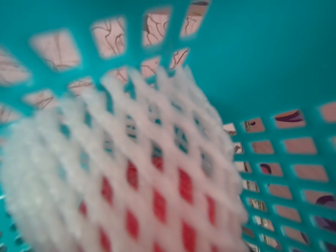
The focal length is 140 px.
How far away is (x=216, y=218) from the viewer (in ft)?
0.231

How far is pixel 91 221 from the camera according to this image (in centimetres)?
5.6

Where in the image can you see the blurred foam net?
(129,141)

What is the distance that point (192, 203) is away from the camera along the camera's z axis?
0.228 feet

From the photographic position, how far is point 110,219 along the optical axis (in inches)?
2.20

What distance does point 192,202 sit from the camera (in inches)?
2.74

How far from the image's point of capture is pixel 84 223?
56 mm

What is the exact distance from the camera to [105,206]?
0.187 ft
